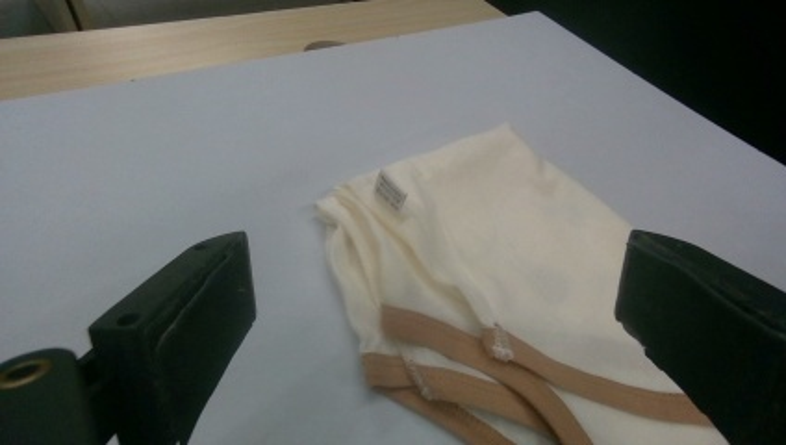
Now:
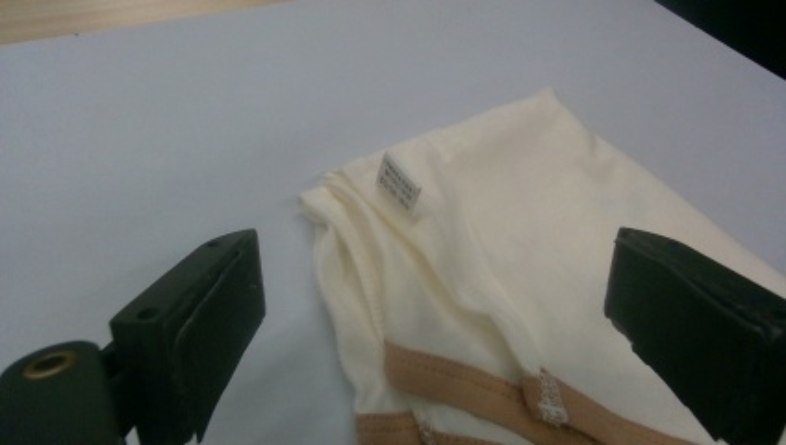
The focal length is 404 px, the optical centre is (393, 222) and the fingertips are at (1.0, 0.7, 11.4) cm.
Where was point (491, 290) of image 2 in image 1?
[459, 271]
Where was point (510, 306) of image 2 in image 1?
[473, 283]
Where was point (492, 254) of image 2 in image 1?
[461, 247]
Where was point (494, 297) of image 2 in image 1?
[461, 276]
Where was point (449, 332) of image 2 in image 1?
[428, 298]
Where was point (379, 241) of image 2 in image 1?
[376, 235]
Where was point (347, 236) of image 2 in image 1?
[352, 232]
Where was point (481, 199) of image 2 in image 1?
[453, 206]
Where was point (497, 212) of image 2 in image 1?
[466, 216]
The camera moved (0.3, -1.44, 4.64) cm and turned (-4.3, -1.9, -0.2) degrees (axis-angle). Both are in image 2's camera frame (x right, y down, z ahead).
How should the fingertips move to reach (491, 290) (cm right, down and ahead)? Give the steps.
Match in image 1: (459, 271)
Lens distortion: small
Without the rotation = (459, 271) rotated by (4.3, 1.9, 0.2) degrees = (472, 241)
Parallax in y = 241 - 290 = -49 px
Pixels from centre = 241 - 222 = 19 px
Depth = (focal length × move down - pixels from centre × move ahead) / parallax = (404 × (-1.44) - 19 × 4.64) / (-49) = (-581.76 - 88.16) / (-49) = -669.92 / (-49) = 13.7 cm
Right of the camera = (x - centre x) × depth / focal length = (491 - 393) × 13.7 / 404 = 3.3 cm
Down from the camera = (y - centre y) × depth / focal length = (290 - 222) × 13.7 / 404 = 2.3 cm
Offset = (right, down, depth) - fingertips = (3.3, 2.3, 13.7) - (1.0, 0.7, 11.4) = (2.3, 1.6, 2.3) cm
Would the fingertips close on that exact spot? no
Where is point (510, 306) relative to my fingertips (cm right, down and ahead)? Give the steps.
Match in image 1: (473, 283)
Lens distortion: small
Without the rotation = (473, 283) rotated by (4.3, 1.9, 0.2) degrees = (486, 253)
Parallax in y = 253 - 306 = -53 px
Pixels from centre = 253 - 222 = 31 px
Depth = (focal length × move down - pixels from centre × move ahead) / parallax = (404 × (-1.44) - 31 × 4.64) / (-53) = (-581.76 - 143.84) / (-53) = -725.6 / (-53) = 13.7 cm
Right of the camera = (x - centre x) × depth / focal length = (510 - 393) × 13.7 / 404 = 4.0 cm
Down from the camera = (y - centre y) × depth / focal length = (306 - 222) × 13.7 / 404 = 2.8 cm
Offset = (right, down, depth) - fingertips = (4.0, 2.8, 13.7) - (1.0, 0.7, 11.4) = (3.0, 2.1, 2.3) cm
Would the fingertips close on that exact spot? no
